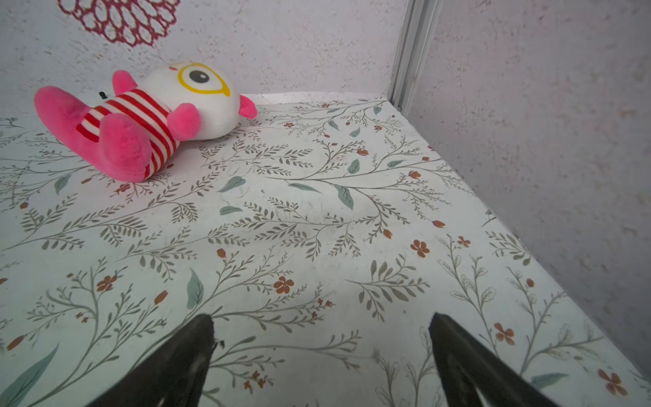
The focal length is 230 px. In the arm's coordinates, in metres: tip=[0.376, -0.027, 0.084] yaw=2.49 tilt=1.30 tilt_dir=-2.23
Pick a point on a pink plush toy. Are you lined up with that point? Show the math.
Pink plush toy: at (127, 134)
Where the gripper would land, going straight down: (322, 377)
Error right in the picture ≈ -0.188 m
Error up in the picture ≈ 0.161 m
Picture right, in the arm's axes = (cos(yaw), sin(yaw)) = (cos(2.49), sin(2.49)) = (-0.795, 0.606)
Picture up, in the arm's axes = (-sin(yaw), cos(yaw)) = (-0.606, -0.795)
Move = error right × picture right + error up × picture up = -0.188 × (-0.795, 0.606) + 0.161 × (-0.606, -0.795) = (0.052, -0.242) m
New position = tip + move = (0.376, -0.027) + (0.052, -0.242) = (0.428, -0.269) m
Length of the move = √(0.052² + (-0.242)²) = 0.248 m
Lined up (within 0.02 m)? 0.248 ≥ 0.02, so no
